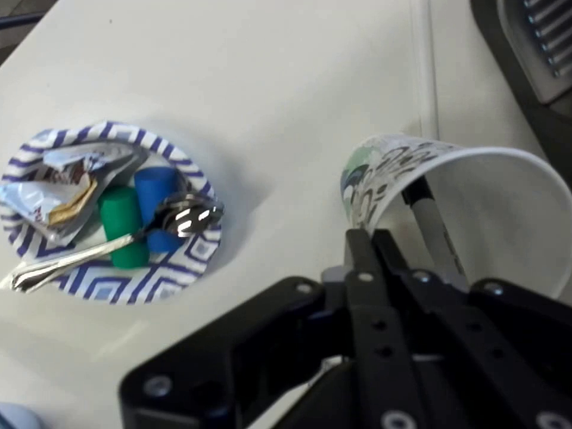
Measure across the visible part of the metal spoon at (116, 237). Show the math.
Real size ≈ 16.4 cm
Edges: (10, 277), (218, 201)
Size in the image = √((218 − 10)² + (277 − 201)²) = 221 px
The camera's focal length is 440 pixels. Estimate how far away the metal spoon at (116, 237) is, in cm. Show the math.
Distance = focal length × real size / size in the image = 440 × 16.4 / 221 = 32.7 cm
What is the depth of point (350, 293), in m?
0.119
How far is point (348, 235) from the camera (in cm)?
16.5
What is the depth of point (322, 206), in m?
0.361
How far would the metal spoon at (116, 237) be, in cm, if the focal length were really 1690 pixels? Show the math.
Distance = focal length × real size / size in the image = 1690 × 16.4 / 221 = 125.4 cm
